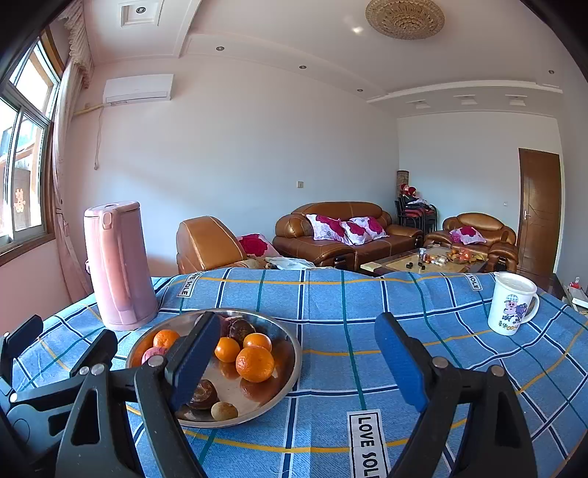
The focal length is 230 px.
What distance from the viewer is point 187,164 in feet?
6.95

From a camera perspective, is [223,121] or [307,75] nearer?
[223,121]

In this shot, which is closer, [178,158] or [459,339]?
[459,339]

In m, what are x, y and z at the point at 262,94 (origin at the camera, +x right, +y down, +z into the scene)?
(-0.444, -2.056, 2.379)

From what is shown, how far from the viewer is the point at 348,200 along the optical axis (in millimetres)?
3488

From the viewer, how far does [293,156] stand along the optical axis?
283.6cm

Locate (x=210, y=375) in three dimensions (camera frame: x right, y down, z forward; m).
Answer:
(-0.115, 0.162, 0.253)

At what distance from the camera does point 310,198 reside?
3085mm

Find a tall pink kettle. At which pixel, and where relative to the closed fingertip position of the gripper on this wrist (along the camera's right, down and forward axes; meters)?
(117, 264), offset (-0.268, -0.020, 0.130)

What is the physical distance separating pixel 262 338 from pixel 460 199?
14.233 ft

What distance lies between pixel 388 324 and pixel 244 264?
118.0cm

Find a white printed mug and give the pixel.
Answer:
(513,303)

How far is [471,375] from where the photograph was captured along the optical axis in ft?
0.21

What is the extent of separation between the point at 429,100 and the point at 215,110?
3.54 m

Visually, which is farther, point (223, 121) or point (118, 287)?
point (223, 121)

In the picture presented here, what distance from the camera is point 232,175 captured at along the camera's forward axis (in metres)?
2.44

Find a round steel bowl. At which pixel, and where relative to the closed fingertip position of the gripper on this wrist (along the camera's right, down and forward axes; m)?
(290,371), offset (-0.008, 0.100, 0.107)

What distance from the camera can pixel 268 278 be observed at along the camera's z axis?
1.446ft

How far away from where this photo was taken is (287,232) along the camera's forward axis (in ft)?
8.73

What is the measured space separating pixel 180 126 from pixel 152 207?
0.94 m
